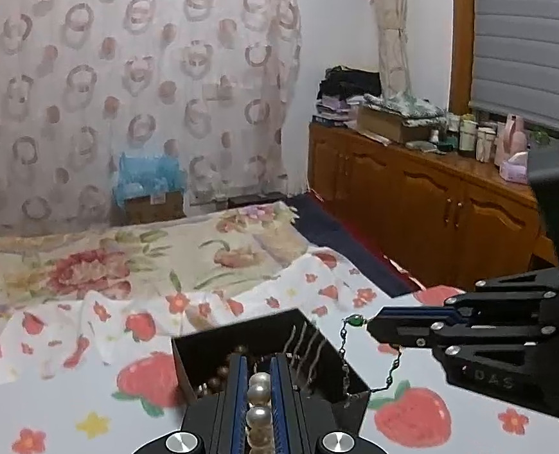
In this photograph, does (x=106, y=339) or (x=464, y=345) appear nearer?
(x=464, y=345)

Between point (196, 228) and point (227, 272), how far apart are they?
0.318 metres

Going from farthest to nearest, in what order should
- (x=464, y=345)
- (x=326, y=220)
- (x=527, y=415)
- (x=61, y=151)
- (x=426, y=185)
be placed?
(x=61, y=151) > (x=426, y=185) > (x=326, y=220) > (x=527, y=415) > (x=464, y=345)

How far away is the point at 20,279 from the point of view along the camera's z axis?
1013 millimetres

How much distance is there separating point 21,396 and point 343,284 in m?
0.815

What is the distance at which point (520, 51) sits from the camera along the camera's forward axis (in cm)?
151.0

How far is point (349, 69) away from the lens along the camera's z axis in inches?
84.62

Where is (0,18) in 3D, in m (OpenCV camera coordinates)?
(-1.335, -1.082, 1.388)

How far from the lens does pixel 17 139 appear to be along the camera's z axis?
5.419ft

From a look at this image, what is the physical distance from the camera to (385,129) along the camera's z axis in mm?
1838

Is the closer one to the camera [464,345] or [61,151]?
[464,345]

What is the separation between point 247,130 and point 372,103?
73.1 centimetres

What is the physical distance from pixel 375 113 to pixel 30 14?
1797mm

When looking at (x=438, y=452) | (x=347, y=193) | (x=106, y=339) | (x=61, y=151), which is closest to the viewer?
(x=438, y=452)

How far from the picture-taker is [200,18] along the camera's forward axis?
1.879 m

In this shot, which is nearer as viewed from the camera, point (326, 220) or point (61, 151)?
point (326, 220)

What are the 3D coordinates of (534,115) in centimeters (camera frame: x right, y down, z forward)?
(119.4, -55.0, 152.9)

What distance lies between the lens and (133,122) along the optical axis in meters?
1.946

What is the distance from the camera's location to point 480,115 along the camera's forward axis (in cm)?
185.2

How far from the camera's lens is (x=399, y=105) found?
1.767 metres

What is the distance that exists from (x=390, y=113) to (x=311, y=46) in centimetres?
78.1

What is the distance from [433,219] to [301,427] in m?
1.686

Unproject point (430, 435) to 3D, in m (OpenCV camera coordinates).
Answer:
(0.139, 0.183, 0.301)
